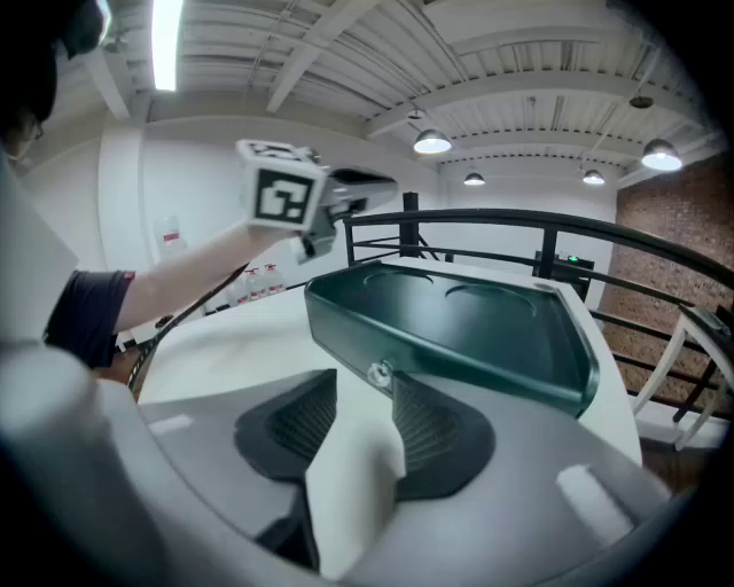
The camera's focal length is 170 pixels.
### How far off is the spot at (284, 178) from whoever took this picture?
About 12.7 centimetres from the camera.

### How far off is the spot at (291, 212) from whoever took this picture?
About 15.0 centimetres from the camera.

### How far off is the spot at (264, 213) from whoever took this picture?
About 14.0 centimetres from the camera.

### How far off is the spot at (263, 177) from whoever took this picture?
About 11.9 centimetres from the camera.

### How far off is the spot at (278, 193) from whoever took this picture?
About 13.3 centimetres from the camera.

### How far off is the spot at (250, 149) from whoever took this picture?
About 11.5 centimetres from the camera.

